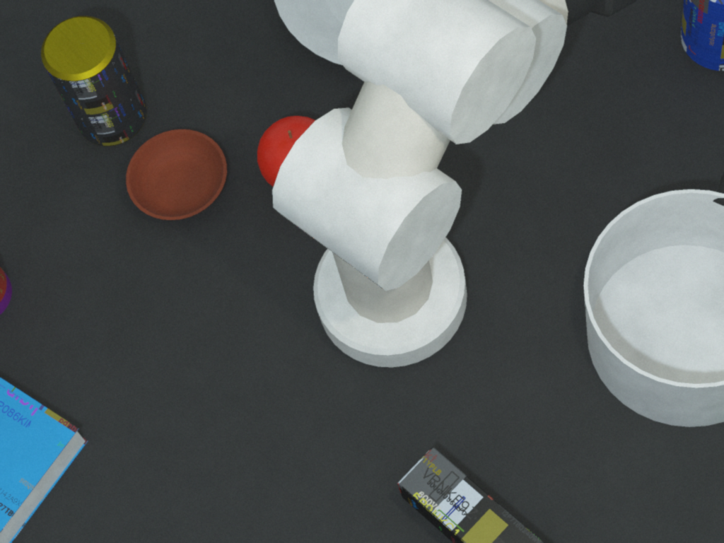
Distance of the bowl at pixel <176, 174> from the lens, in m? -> 1.52 metres
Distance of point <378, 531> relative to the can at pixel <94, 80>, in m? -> 0.45 metres
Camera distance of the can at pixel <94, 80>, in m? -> 1.44 metres
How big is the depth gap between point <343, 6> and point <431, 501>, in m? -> 0.25 metres
